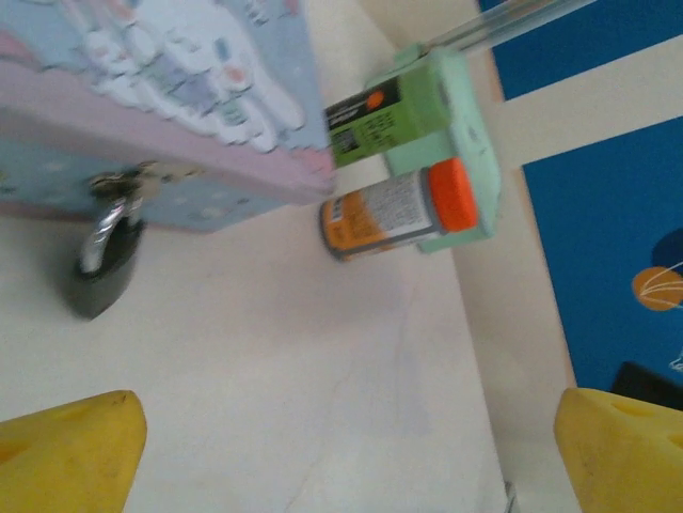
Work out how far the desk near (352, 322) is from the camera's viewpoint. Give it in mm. That's 337mm.
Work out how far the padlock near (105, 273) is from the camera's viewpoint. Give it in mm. That's 138mm.
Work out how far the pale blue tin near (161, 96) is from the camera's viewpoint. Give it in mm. That's 115mm.
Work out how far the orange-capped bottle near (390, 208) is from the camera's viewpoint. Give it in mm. That's 295mm.
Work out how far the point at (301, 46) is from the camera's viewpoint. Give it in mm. That's 196mm.
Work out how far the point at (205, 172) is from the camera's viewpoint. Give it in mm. That's 134mm.
